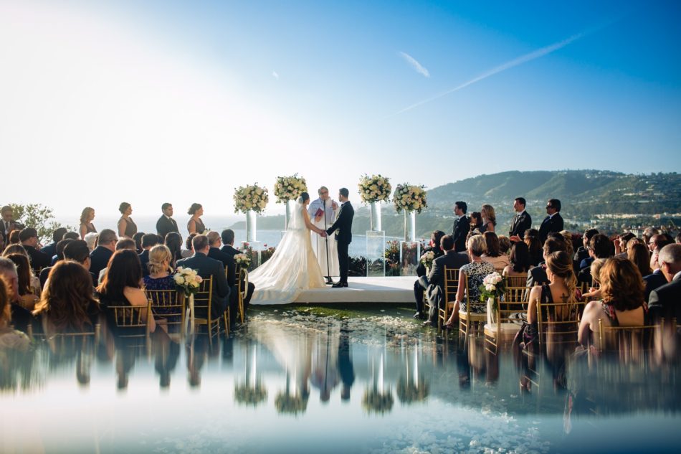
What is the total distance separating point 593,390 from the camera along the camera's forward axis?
3824 millimetres

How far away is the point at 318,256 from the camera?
35.2 feet

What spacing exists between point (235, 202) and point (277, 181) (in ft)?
3.19

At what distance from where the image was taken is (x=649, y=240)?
20.5 ft

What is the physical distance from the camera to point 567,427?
3.58 meters

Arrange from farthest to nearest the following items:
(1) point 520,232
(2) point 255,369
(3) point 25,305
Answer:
(1) point 520,232 → (2) point 255,369 → (3) point 25,305

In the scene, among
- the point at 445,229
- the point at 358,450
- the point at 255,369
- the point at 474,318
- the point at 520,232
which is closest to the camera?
the point at 358,450

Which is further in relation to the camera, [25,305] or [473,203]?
[473,203]

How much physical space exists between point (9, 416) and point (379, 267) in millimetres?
8655

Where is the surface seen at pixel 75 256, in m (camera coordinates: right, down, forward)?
(-2.32, 0.26, 4.67)

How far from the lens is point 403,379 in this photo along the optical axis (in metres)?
4.64

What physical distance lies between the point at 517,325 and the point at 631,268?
6.80 ft

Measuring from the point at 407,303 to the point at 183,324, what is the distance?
498 centimetres

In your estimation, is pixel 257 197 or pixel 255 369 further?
pixel 257 197

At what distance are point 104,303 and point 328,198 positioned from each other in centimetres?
674

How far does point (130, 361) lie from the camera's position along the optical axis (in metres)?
4.21

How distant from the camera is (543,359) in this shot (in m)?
4.48

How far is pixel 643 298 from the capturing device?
355 centimetres

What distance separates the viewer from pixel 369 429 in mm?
3602

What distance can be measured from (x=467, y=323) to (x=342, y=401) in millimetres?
2130

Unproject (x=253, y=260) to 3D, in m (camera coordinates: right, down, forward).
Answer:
(-1.73, 0.67, 10.61)

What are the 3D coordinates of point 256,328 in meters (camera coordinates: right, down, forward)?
(-1.08, 1.32, 6.92)

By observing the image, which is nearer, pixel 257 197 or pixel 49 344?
pixel 49 344
